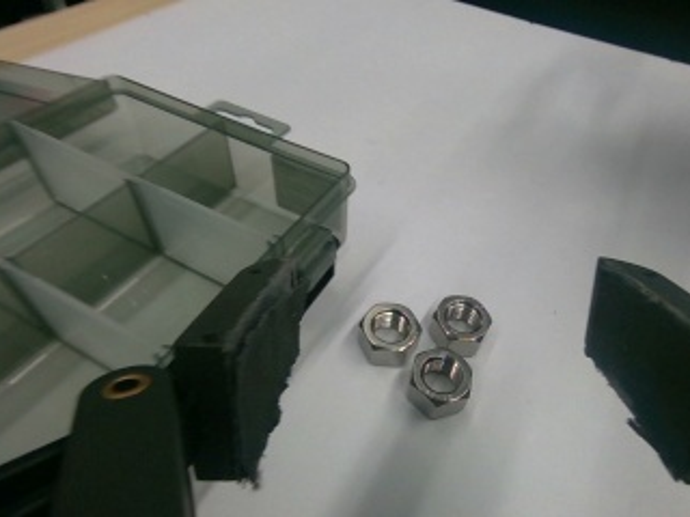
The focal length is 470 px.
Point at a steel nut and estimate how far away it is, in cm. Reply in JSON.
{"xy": [462, 319], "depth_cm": 18.8}
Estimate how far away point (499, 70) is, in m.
0.355
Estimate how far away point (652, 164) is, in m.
0.292
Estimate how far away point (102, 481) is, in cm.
4.9
